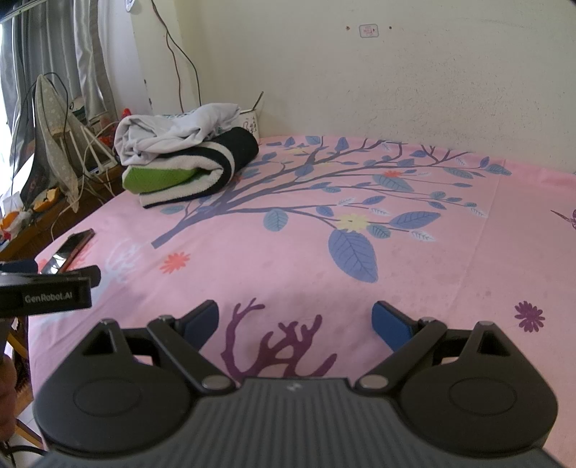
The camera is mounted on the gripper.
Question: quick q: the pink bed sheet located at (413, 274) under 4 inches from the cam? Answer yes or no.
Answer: No.

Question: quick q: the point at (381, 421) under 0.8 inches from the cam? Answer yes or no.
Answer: No.

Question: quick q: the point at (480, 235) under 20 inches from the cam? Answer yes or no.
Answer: Yes.

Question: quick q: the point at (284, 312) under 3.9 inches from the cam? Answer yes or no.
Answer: No.

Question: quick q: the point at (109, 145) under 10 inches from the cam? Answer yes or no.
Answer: No.

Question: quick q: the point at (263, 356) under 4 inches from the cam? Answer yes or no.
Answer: No.

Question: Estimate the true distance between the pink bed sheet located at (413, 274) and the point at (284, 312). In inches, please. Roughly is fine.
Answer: 4

